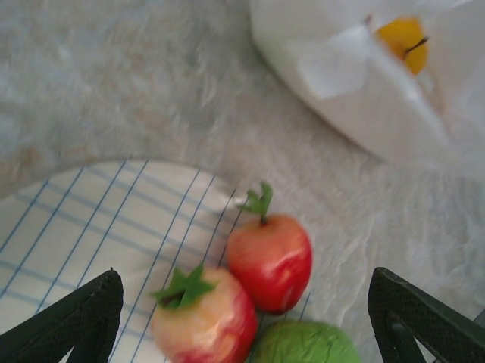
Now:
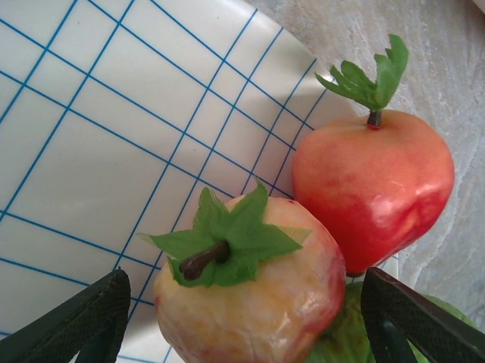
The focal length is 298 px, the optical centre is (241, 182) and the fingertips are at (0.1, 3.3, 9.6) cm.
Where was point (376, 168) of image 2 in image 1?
[261, 246]
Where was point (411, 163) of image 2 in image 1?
[279, 242]
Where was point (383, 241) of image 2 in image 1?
[271, 286]
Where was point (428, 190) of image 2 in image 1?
[291, 255]
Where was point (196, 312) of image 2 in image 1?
[170, 325]
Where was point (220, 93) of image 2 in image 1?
[184, 213]
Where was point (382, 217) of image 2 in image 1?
[266, 273]
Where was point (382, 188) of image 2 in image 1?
[265, 256]
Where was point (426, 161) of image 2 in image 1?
[287, 239]
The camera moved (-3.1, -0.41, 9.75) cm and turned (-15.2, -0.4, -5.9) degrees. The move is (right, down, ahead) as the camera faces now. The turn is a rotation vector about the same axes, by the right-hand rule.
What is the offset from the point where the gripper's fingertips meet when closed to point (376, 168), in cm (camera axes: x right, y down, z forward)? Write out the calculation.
Same point in image 1: (261, 246)
Lens distortion: small
Without the rotation = (261, 246) rotated by (15.2, 0.4, 5.9) degrees = (260, 168)
Parallax in x = 260 − 376 = -116 px
Pixels from centre = 260 − 241 = 19 px
Depth = (focal length × move right − pixels from centre × move ahead) ÷ parallax = (298 × (-3.1) − 19 × 9.75) ÷ (-116) = (-923.8 − 185.25) ÷ (-116) = -1109.05 ÷ (-116) = 9.6 cm
Right of the camera = (x − centre x) × depth ÷ focal length = (376 − 241) × 9.6 ÷ 298 = 4.3 cm
Down from the camera = (y − centre y) × depth ÷ focal length = (168 − 182) × 9.6 ÷ 298 = -0.5 cm
From the fingertips = (right, down, depth) − fingertips = (4.3, -0.5, 9.6) − (0.1, 3.3, 9.6) = (4.2, -3.8, 0.0) cm
Between the fingers? no
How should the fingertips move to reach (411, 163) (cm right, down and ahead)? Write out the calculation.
Same point in image 1: (279, 242)
Lens distortion: small
Without the rotation = (279, 242) rotated by (15.2, 0.4, 5.9) degrees = (278, 166)
Parallax in x = 278 − 411 = -133 px
Pixels from centre = 278 − 241 = 37 px
Depth = (focal length × move right − pixels from centre × move ahead) ÷ parallax = (298 × (-3.1) − 37 × 9.75) ÷ (-133) = (-923.8 − 360.75) ÷ (-133) = -1284.55 ÷ (-133) = 9.7 cm
Right of the camera = (x − centre x) × depth ÷ focal length = (411 − 241) × 9.7 ÷ 298 = 5.5 cm
Down from the camera = (y − centre y) × depth ÷ focal length = (163 − 182) × 9.7 ÷ 298 = -0.6 cm
From the fingertips = (right, down, depth) − fingertips = (5.5, -0.6, 9.7) − (0.1, 3.3, 9.6) = (5.4, -3.9, 0.1) cm
Between the fingers? no
